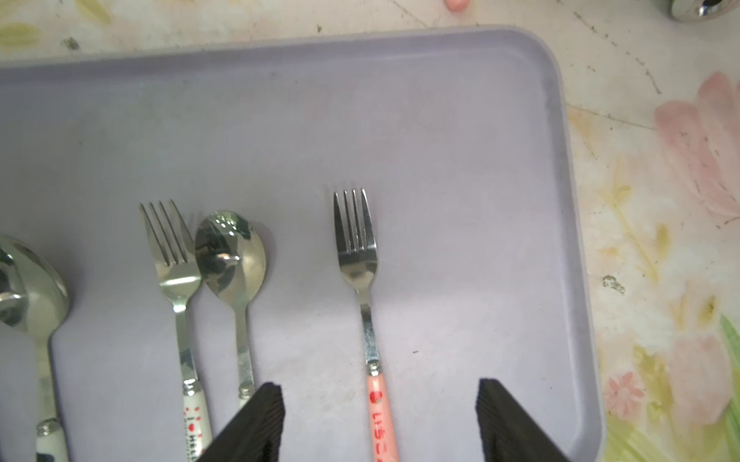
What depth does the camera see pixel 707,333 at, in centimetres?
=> 20.1 cm
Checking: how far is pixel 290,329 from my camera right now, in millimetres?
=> 183 mm
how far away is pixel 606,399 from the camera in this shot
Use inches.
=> 7.7 in
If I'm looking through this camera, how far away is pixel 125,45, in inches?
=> 7.0 in
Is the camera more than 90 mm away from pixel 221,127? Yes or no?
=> yes
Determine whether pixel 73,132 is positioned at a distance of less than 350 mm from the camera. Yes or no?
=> yes
